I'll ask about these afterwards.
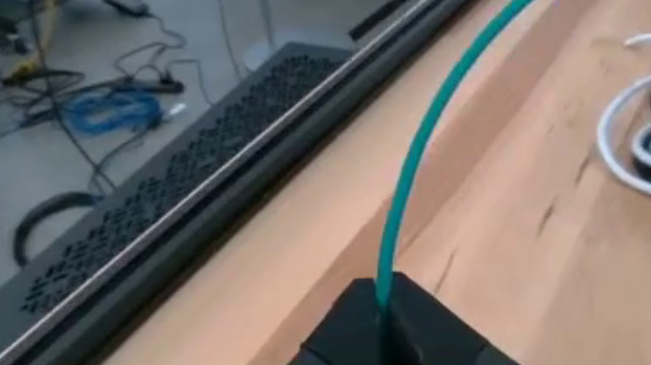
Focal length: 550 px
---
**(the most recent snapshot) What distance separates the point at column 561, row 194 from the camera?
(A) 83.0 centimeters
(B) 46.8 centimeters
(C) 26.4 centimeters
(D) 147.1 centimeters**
(C) 26.4 centimeters

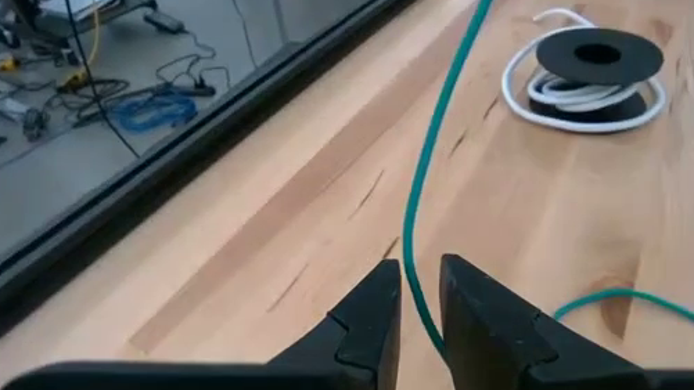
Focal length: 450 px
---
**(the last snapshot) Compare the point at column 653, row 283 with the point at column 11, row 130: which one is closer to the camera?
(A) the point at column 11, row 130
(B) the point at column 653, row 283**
(B) the point at column 653, row 283

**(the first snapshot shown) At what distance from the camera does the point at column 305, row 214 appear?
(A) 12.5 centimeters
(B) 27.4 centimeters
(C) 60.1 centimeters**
(B) 27.4 centimeters

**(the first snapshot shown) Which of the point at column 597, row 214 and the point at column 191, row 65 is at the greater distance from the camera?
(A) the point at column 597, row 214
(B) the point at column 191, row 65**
(B) the point at column 191, row 65

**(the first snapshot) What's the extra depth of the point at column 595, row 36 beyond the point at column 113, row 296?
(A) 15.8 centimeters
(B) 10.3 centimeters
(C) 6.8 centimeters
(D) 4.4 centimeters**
(A) 15.8 centimeters

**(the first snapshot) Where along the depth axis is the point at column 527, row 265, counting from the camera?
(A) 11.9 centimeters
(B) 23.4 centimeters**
(B) 23.4 centimeters

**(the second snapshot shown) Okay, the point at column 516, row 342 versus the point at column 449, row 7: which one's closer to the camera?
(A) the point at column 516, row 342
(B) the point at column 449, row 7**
(A) the point at column 516, row 342

